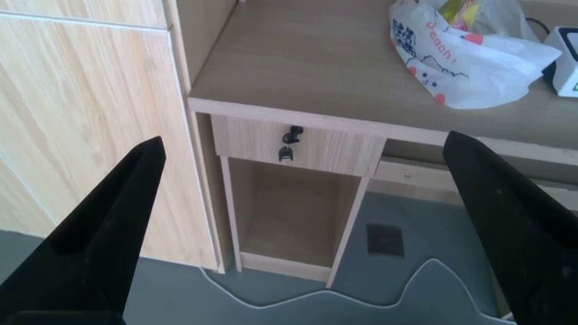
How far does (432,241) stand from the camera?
1.065 meters

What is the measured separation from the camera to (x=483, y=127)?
20.37 inches

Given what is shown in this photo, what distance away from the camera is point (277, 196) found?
3.330ft

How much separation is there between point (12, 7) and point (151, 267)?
0.718 m

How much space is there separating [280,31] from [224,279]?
2.153 ft

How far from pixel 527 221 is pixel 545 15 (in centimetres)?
82.7

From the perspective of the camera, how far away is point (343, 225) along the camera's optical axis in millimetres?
803

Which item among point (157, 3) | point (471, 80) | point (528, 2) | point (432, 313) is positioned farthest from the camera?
point (432, 313)

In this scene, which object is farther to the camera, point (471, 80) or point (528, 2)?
point (528, 2)

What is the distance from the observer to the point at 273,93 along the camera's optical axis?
53.3 centimetres

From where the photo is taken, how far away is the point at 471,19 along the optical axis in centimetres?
57.2

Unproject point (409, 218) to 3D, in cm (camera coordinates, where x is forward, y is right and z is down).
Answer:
(110.3, 36.1, 16.9)

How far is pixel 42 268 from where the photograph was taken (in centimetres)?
7.4

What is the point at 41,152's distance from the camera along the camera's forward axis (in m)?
0.642

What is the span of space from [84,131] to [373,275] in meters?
0.791

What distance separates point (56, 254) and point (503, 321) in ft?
3.708

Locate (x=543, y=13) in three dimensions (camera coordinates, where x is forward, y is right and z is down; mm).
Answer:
(730, 497, -292)

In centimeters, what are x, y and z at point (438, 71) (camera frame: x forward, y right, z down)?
(53.8, 21.8, -13.3)

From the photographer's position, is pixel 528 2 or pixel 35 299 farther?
pixel 528 2

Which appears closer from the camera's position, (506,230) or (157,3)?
(506,230)

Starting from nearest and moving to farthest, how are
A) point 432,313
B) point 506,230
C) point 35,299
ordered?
point 35,299 < point 506,230 < point 432,313

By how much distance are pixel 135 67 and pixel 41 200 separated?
497mm

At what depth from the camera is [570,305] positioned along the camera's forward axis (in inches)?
3.11
